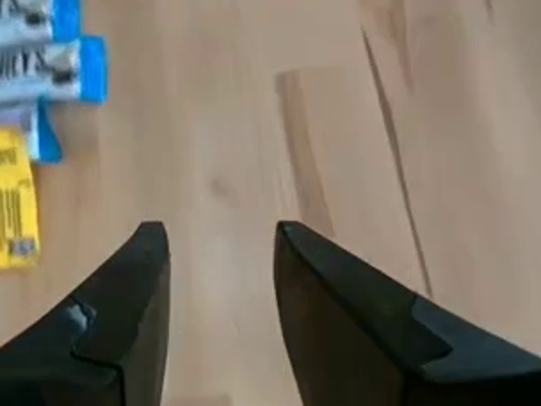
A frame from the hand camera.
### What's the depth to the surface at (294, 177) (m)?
Estimated at 0.263 meters.

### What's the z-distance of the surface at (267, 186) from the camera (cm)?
Looks like 26.3 centimeters.

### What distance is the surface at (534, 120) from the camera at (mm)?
About 261 millimeters.

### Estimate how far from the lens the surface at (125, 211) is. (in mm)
The camera is 265 millimeters from the surface at (125, 211).

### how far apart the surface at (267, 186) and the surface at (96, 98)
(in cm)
Around 9.2 centimeters, point to point.

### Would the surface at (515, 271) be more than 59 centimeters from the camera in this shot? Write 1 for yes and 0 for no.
0

